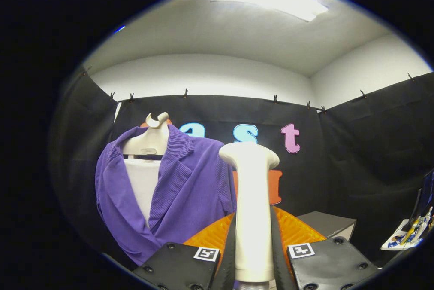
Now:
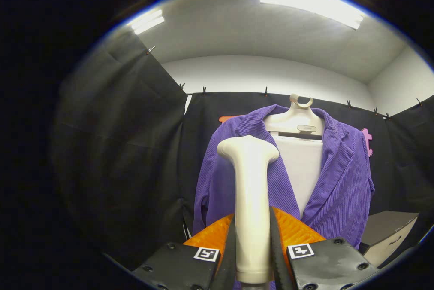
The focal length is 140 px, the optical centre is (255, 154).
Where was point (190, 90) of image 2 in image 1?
[119, 98]
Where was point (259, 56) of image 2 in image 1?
[195, 54]
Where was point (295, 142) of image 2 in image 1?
[140, 164]
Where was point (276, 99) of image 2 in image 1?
[194, 100]
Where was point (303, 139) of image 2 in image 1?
[148, 161]
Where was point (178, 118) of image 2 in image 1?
[108, 128]
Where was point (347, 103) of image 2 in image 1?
[273, 98]
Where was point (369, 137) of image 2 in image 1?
[296, 132]
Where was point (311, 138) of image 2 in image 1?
[156, 158]
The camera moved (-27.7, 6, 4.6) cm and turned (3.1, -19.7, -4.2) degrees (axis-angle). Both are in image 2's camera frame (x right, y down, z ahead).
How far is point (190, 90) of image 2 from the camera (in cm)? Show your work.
Same point in image 1: (119, 98)
Lens distortion: too large to triangulate
Depth by eye ≈ 123.8 cm
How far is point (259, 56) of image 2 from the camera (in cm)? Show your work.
Same point in image 1: (195, 54)
Lens distortion: too large to triangulate
Depth by eye ≈ 159.0 cm
